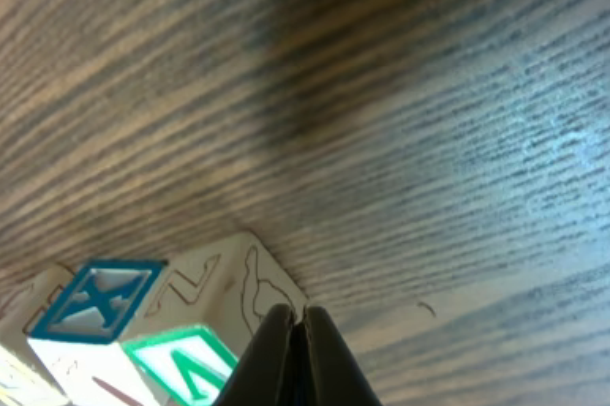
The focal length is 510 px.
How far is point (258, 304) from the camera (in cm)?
12.5
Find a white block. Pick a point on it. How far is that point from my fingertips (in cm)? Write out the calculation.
Where the fingertips would meet: at (294, 334), depth ≈ 9.5 cm
White block: at (225, 281), depth ≈ 12.1 cm
Ahead = object depth - fingertip depth = 12.1 - 9.5 = 2.6 cm
Right of the fingertips ≈ -1.6 cm
Down from the fingertips ≈ -0.3 cm
Total distance = √(ahead² + right² + down²) = √(2.6² + (-1.6)² + (-0.3)²) = 3.1 cm
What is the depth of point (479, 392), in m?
0.14
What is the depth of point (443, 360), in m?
0.14
